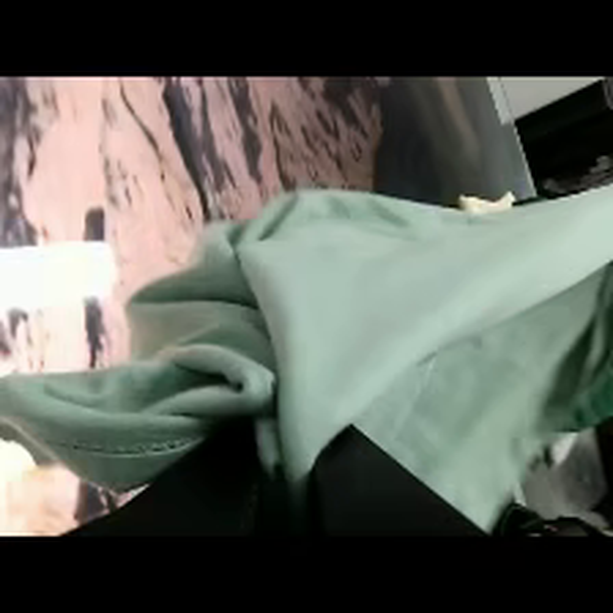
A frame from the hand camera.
- Estimate the camera's range to point x=143, y=127. Report lengths in cm. Return JSON.
- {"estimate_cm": 62.3}
- From where this photo was taken, how far away is point x=91, y=173 in cm? Return JSON.
- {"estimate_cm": 57.0}
- From the camera's point of view, is point x=280, y=110 more than 200 cm away? Return JSON.
- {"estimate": false}
- So how far is point x=285, y=138 from point x=91, y=173 in cm? Return JSON.
- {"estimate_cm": 27.0}
- Camera distance of point x=431, y=160 in cm? Return JSON.
- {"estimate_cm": 96.4}
